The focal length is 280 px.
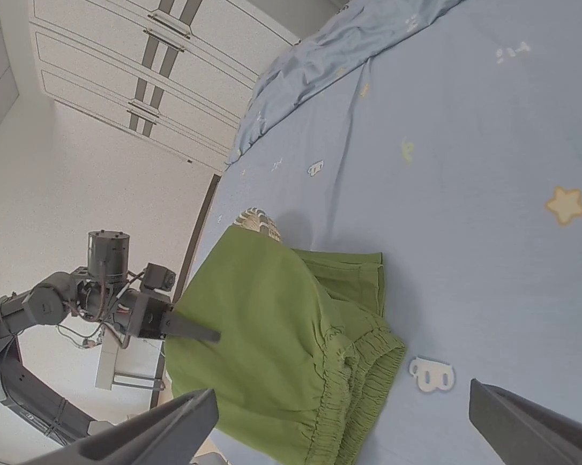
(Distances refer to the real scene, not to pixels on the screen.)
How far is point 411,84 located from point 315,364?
1.484 ft

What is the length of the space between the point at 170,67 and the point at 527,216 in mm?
1807

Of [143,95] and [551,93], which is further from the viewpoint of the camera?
[143,95]

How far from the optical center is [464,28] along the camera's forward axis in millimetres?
350

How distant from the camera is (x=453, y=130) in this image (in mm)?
307

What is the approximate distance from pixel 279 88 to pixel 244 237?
27.46 inches

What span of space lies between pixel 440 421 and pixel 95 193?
3.166 meters

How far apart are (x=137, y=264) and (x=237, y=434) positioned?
298.1 cm

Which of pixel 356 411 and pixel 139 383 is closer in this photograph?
pixel 356 411

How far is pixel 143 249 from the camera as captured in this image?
2830 millimetres

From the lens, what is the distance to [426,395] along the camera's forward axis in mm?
215

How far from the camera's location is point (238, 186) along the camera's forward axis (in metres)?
1.028

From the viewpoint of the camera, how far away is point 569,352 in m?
0.130

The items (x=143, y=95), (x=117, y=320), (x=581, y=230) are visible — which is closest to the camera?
(x=581, y=230)

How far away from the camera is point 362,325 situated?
0.267 m

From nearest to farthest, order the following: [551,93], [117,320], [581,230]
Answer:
1. [581,230]
2. [551,93]
3. [117,320]

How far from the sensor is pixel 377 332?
0.263 m

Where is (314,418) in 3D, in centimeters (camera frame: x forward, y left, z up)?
(25.8, -2.0, -19.8)

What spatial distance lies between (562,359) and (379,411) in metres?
0.187

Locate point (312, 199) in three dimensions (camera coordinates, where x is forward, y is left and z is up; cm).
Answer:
(52.8, -4.0, 6.3)

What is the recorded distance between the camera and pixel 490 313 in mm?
197

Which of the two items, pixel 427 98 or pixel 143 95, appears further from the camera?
pixel 143 95

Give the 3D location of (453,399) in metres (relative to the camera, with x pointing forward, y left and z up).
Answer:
(0.192, -0.140, -0.148)
